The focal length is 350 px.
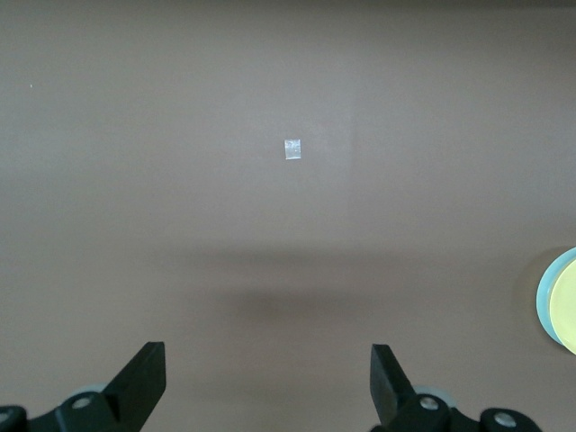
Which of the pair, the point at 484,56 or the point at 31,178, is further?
the point at 31,178

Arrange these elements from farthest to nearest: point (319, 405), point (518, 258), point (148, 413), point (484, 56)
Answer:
1. point (319, 405)
2. point (518, 258)
3. point (484, 56)
4. point (148, 413)

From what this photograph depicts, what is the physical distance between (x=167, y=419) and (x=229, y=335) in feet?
0.636

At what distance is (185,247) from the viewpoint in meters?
0.572

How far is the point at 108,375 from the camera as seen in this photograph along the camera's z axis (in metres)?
0.601

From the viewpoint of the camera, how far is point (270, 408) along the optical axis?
0.600 metres

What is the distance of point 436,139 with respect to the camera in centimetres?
54.2

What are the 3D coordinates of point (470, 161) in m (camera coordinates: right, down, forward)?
(0.282, -0.092, 0.544)

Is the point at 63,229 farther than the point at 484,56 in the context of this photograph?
Yes

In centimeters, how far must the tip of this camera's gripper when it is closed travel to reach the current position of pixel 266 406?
50.9

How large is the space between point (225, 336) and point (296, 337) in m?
0.120

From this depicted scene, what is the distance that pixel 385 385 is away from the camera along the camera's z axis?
0.404ft

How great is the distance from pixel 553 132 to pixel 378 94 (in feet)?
0.916

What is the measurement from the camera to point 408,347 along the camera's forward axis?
58.1 centimetres

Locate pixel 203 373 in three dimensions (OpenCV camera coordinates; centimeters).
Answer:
(-14.9, 26.3, 59.6)

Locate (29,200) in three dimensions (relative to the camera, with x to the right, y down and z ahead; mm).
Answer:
(-432, -32, 571)

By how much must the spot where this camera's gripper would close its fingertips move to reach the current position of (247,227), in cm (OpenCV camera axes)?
(-6.0, -5.0, 40.0)

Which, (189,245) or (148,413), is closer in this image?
(148,413)

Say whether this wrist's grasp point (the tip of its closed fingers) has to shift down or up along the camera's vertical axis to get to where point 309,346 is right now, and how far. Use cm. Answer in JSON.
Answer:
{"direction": "down", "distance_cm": 15.0}

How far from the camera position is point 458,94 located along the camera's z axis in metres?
0.534

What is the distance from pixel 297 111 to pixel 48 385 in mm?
637

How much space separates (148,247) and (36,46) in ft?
1.175

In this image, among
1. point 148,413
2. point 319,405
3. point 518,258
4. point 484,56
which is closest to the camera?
point 148,413

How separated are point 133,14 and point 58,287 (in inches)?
18.11

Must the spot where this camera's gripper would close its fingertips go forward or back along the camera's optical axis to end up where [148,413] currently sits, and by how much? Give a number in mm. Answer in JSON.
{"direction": "back", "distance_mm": 33}

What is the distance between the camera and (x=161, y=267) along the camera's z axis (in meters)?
0.577

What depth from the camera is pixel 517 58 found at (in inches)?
20.67
